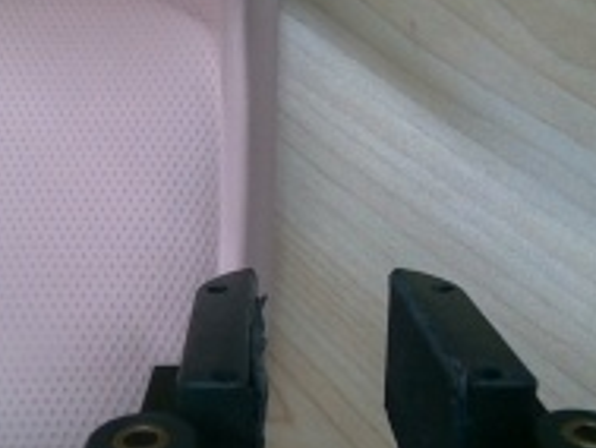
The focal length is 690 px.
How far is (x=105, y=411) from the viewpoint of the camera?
134 millimetres

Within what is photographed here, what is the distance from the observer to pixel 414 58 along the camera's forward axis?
19.0cm

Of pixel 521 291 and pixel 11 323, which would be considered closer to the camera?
pixel 11 323

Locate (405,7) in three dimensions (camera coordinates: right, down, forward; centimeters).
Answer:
(2.9, -5.8, 19.3)

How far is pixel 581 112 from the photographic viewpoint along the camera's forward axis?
0.19 meters

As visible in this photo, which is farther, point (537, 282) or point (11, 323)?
point (537, 282)

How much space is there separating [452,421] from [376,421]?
9.6 centimetres

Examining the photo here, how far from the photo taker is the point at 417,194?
0.18 metres

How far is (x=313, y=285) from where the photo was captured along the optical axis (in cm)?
17.4

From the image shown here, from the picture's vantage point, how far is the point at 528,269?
179 millimetres

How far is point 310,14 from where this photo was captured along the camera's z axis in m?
0.19

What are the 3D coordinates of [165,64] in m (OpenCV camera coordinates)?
(-0.029, -0.035, 0.154)

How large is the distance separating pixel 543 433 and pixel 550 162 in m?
0.13

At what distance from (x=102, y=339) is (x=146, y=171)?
3.7 cm

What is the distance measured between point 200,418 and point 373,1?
14.7 cm

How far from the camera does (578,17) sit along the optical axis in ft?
0.64

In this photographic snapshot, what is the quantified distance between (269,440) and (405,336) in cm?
8.1

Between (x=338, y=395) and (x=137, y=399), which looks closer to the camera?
(x=137, y=399)

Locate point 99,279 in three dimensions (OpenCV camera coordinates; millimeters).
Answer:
(-41, 11, 139)

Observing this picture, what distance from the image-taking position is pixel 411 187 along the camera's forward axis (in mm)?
181
